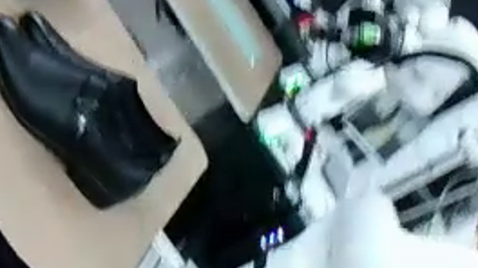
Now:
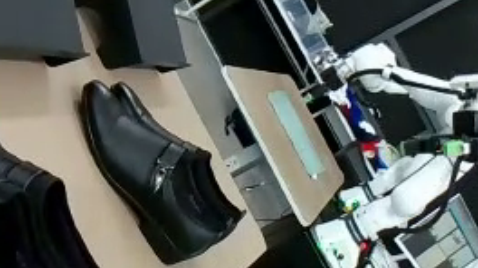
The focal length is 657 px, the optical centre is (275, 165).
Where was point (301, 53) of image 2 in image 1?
out of view
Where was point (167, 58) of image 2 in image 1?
out of view
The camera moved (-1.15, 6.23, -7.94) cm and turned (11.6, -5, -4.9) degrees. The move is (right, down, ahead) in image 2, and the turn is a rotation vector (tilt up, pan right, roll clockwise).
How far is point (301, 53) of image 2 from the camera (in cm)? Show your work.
Match in image 1: out of view, so can't triangulate
Estimated depth: about 464.6 cm
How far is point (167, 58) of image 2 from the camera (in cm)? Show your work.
Match in image 1: out of view, so can't triangulate
Estimated depth: about 108.3 cm
